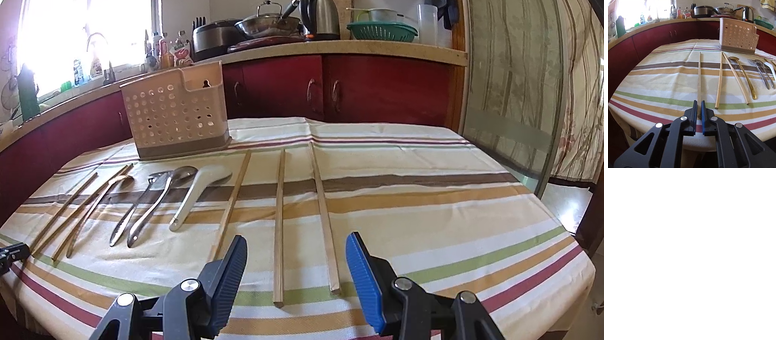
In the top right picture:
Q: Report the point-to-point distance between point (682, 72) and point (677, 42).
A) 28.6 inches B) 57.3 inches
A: A
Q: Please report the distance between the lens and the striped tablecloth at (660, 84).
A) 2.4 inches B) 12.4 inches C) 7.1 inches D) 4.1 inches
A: C
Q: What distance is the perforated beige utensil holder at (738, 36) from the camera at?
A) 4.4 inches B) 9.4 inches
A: B
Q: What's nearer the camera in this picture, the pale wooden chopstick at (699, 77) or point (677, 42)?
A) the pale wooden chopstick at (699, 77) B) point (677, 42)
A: A
